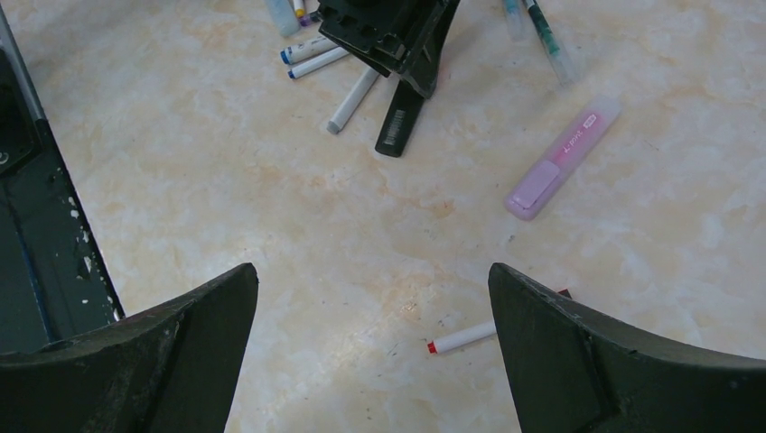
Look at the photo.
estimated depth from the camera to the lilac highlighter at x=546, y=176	11.3 in.
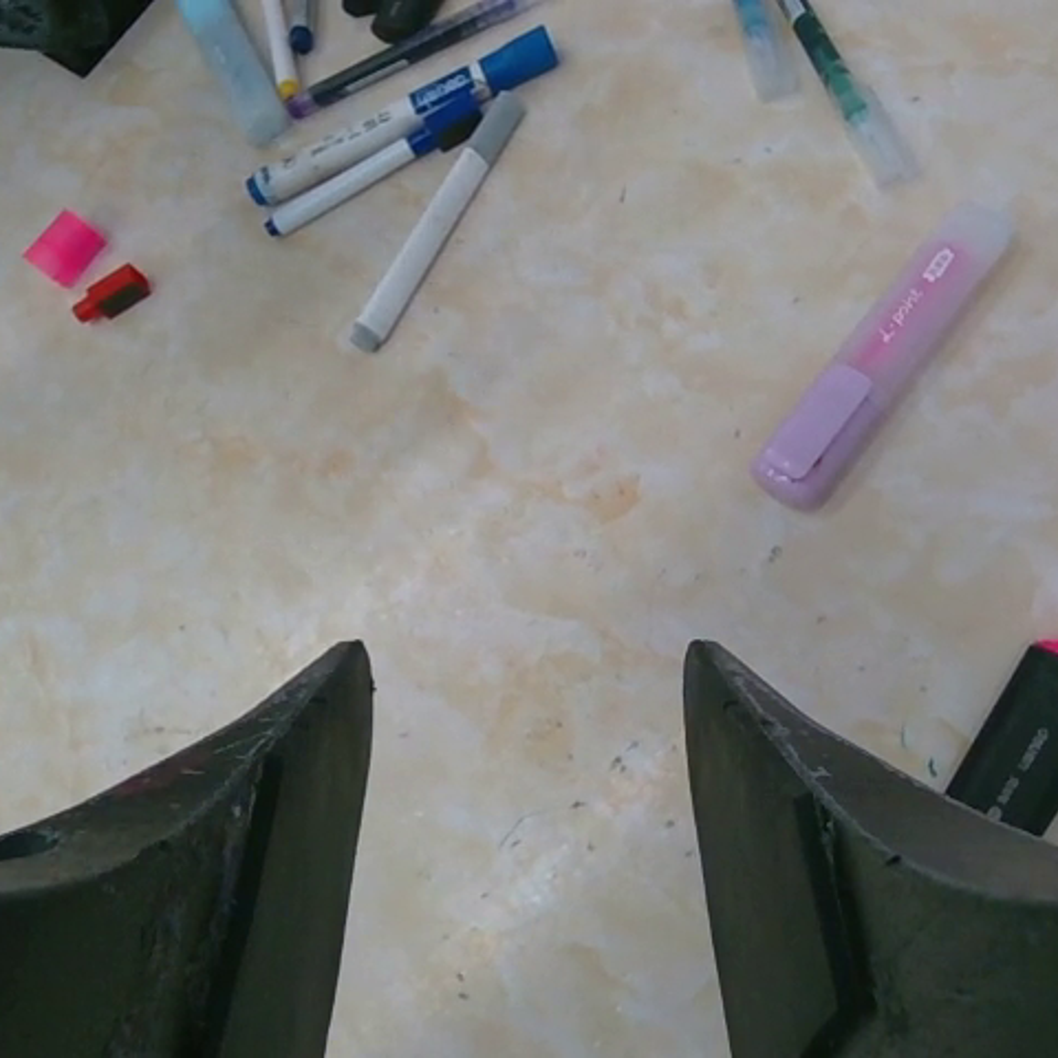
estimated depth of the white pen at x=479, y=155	15.3 in.
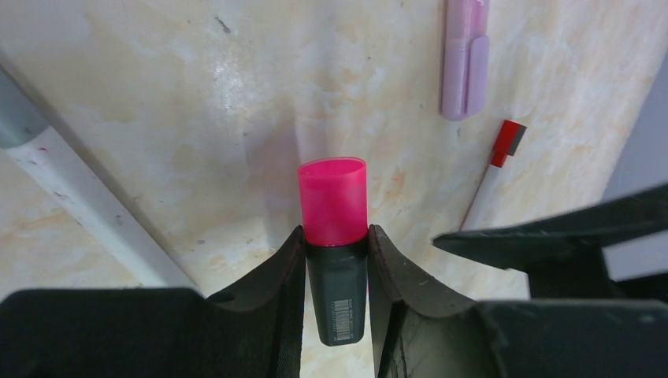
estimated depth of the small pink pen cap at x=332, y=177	4.8 in.
